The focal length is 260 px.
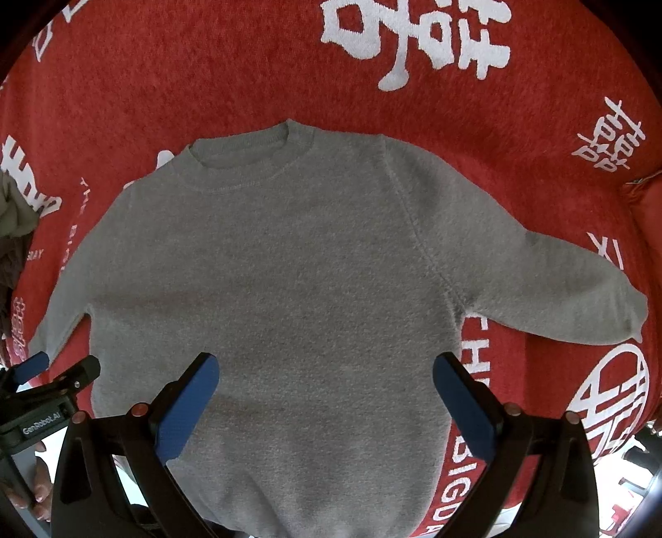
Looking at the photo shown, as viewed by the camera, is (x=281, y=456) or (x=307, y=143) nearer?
(x=281, y=456)

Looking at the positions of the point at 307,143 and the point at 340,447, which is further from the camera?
the point at 307,143

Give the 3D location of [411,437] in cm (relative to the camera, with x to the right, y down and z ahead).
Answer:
(6.9, 12.6, 16.9)

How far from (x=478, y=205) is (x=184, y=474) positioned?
0.39m

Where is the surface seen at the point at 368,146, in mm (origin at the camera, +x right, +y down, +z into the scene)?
(43, -136, 229)

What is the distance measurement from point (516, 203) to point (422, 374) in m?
0.24

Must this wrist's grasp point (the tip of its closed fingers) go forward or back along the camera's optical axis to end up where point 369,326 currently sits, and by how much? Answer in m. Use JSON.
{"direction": "forward", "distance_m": 0.065}

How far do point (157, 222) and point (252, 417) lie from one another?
21.7 cm

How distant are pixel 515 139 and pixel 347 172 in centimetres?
19.4

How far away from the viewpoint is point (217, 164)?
231 millimetres

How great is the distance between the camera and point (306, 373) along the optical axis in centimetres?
18.6

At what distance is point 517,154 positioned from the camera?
20.2 centimetres

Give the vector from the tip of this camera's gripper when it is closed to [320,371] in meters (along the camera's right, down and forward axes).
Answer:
(-0.005, 0.032, 0.057)

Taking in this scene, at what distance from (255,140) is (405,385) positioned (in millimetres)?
270

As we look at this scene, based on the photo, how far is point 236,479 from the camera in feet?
0.51

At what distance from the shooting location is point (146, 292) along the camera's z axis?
0.20m

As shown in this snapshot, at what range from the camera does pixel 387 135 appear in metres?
0.23

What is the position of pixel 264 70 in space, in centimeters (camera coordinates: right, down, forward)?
(-5.4, -18.4, 15.9)

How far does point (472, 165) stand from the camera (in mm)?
239

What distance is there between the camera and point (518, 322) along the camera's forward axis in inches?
7.82

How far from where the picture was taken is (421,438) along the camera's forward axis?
16.9cm

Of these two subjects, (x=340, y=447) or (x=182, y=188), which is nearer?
(x=340, y=447)

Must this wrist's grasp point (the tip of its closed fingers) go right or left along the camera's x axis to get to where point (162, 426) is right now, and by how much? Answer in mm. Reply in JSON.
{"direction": "left", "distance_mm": 53}

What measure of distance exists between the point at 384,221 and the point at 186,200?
0.20m

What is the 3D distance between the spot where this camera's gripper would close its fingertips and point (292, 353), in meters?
0.07
